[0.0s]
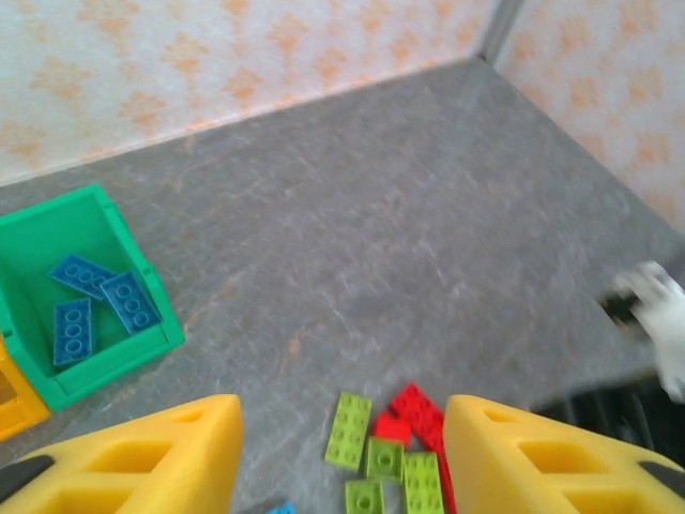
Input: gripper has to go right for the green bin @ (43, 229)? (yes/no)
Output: No
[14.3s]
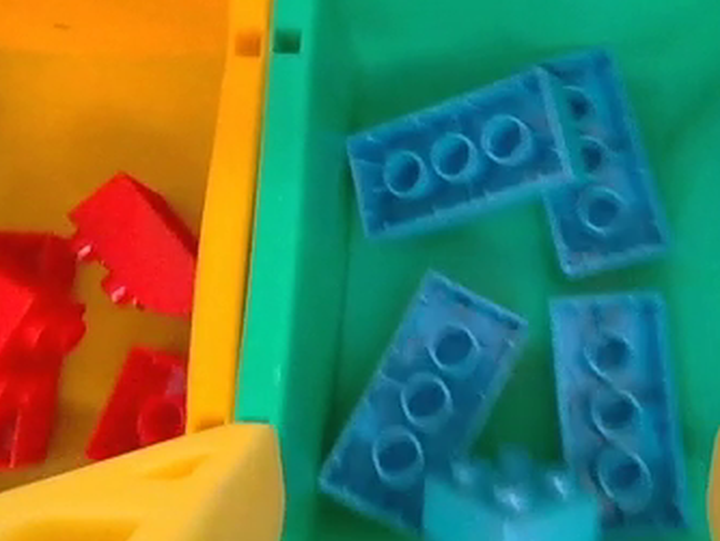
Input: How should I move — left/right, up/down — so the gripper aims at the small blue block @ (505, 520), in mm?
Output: I'd say 3 millimeters to the right and 92 millimeters down.
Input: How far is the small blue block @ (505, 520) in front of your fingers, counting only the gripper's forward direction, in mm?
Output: I'd say 71 millimeters.
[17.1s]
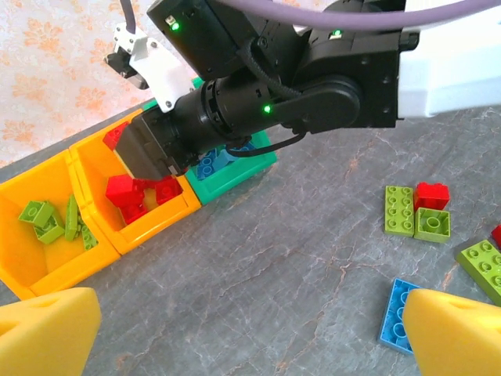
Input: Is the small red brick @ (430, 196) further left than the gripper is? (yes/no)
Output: No
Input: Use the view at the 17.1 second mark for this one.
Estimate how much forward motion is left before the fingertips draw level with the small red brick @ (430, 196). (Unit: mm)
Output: About 245 millimeters.
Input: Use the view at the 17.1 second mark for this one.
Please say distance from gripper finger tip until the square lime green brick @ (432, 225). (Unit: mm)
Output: 336 millimeters from the fingertips.
